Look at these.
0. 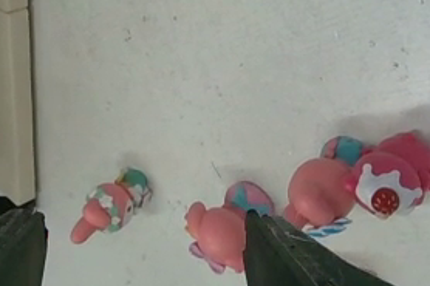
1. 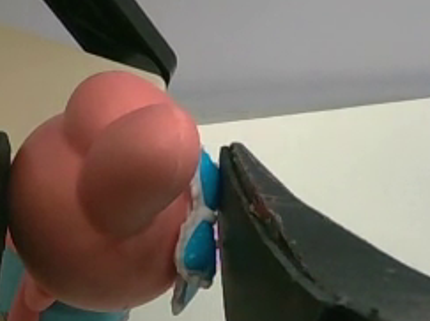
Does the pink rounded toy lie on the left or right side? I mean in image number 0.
left
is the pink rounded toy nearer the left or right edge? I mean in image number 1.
left
